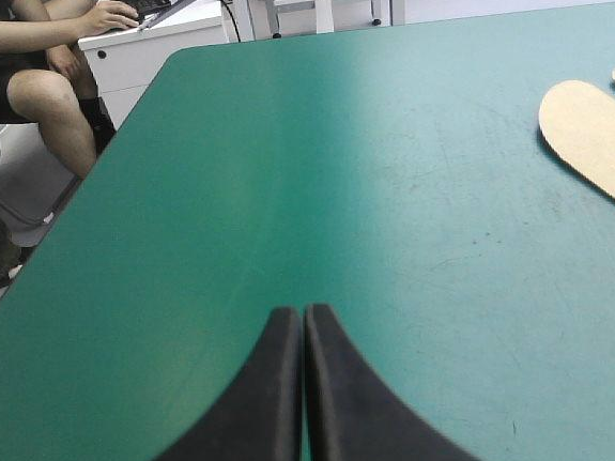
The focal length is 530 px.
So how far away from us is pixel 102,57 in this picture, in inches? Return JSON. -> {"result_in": 55.1}
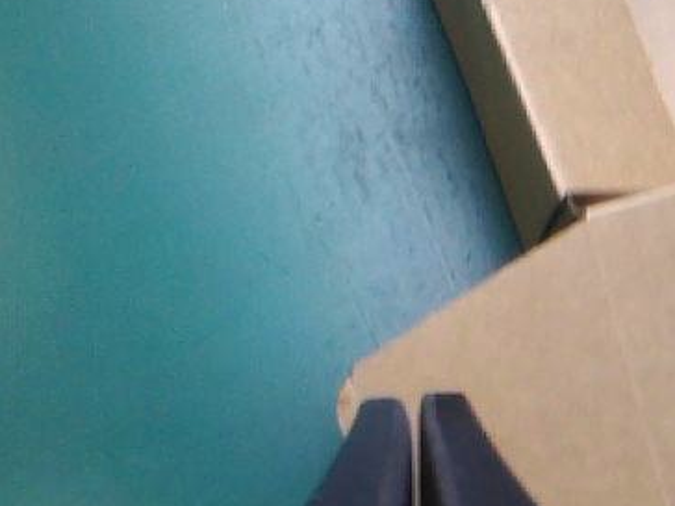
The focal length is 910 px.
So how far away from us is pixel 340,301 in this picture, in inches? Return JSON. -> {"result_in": 15.5}
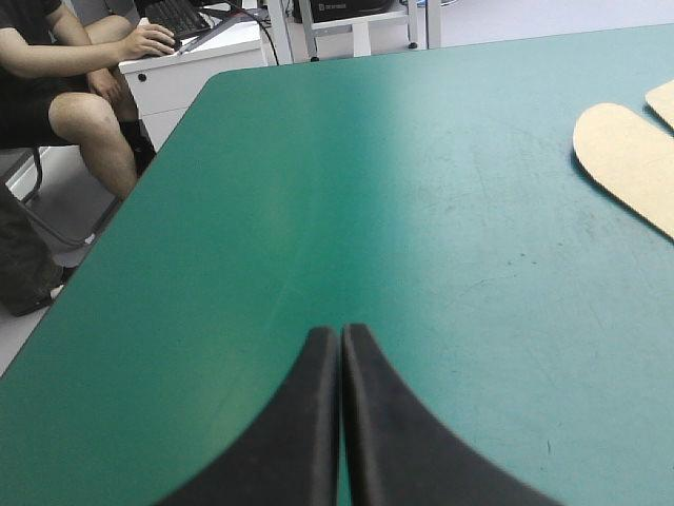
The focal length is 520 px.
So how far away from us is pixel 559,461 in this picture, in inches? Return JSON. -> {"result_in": 10.4}
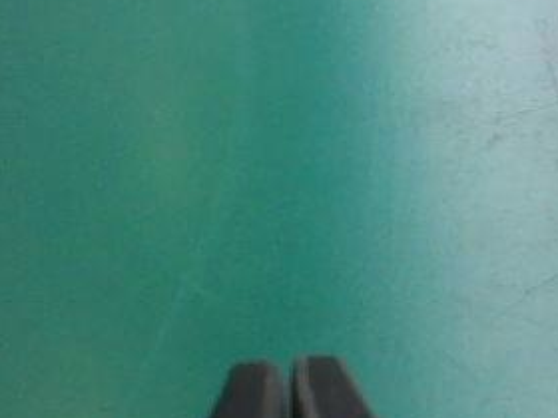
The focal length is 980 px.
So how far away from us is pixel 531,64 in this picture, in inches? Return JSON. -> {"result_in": 18.7}
